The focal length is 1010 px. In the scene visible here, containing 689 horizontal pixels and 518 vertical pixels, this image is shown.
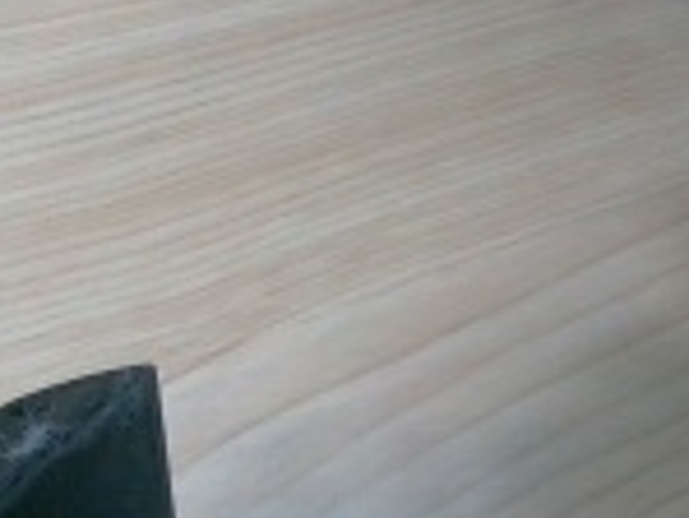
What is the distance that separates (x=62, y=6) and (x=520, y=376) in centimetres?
11.6

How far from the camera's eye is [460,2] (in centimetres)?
19.7

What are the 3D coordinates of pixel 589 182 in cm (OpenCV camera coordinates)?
(4.1, -1.3, 16.6)

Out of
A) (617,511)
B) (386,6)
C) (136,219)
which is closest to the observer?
(617,511)

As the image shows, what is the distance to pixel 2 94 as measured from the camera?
0.194 metres

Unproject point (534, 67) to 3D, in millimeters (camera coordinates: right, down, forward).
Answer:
(35, -35, 184)

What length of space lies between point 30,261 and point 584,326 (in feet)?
0.282

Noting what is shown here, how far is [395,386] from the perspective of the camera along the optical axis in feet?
0.482

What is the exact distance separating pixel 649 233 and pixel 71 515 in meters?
0.106

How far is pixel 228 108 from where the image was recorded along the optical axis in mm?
186

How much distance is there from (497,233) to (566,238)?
11 mm

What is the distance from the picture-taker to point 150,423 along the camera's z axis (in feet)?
0.299

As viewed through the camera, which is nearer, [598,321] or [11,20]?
[598,321]

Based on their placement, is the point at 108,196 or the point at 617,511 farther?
the point at 108,196

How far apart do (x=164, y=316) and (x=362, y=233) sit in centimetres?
3.3

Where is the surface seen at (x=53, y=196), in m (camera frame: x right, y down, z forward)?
(-0.045, -0.009, 0.178)

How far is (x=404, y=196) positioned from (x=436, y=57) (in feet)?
0.110

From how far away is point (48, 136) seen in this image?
7.34 inches

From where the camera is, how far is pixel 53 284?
0.167 m

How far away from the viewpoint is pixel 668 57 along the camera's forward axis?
0.597ft

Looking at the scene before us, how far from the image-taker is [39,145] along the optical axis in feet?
0.607

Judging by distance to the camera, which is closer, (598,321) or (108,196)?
(598,321)

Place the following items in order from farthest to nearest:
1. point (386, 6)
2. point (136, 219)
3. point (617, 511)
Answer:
point (386, 6) → point (136, 219) → point (617, 511)
